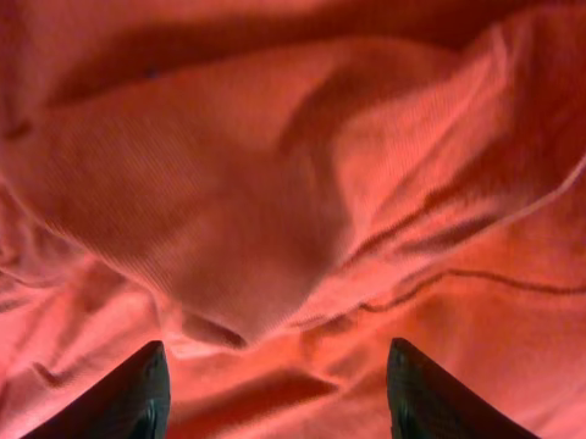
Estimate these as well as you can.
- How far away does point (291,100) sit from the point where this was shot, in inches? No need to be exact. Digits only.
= 4
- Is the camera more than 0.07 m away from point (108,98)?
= yes
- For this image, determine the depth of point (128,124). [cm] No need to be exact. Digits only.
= 9
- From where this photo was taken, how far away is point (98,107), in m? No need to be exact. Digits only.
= 0.08
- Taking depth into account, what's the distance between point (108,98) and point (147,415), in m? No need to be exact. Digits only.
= 0.07
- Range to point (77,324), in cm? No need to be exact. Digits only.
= 12
